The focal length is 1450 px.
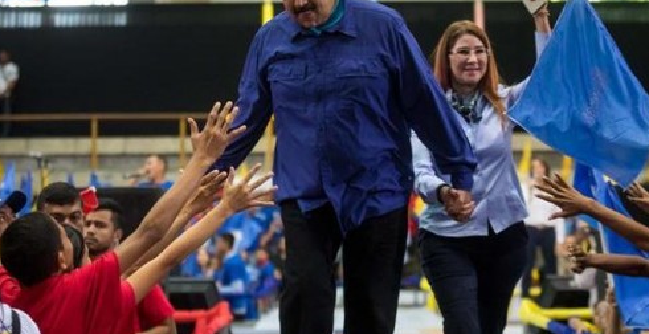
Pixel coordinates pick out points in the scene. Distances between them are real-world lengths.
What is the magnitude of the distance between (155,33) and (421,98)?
65.1 ft

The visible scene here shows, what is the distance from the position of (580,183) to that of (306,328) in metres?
2.35

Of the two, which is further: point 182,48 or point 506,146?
point 182,48

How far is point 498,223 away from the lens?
5234 millimetres

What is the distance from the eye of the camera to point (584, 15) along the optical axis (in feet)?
18.3

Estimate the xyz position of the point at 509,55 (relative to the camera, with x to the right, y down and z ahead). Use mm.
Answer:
(2984, -1807, 23372)

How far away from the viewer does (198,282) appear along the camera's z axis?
10155mm

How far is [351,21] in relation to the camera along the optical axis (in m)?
4.42

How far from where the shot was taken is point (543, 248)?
14.8 m

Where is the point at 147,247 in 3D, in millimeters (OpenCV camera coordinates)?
(-501, 227, 4111)

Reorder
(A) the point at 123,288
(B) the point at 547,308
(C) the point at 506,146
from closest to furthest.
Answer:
1. (A) the point at 123,288
2. (C) the point at 506,146
3. (B) the point at 547,308

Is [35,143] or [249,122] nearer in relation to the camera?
[249,122]

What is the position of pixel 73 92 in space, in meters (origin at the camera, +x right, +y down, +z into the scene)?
(-4.16, -1.24, 24.06)

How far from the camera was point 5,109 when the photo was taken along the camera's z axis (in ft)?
77.4

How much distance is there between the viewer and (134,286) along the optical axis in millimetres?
3952

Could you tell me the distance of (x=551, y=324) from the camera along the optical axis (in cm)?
897

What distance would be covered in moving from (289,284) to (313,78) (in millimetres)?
621

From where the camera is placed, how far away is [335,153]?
14.3ft

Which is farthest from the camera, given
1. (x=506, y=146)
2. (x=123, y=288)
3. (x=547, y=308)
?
(x=547, y=308)

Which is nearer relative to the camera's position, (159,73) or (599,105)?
(599,105)

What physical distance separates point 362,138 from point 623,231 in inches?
52.9

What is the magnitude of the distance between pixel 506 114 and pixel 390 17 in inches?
41.4

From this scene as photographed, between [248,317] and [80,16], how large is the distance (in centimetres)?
1106
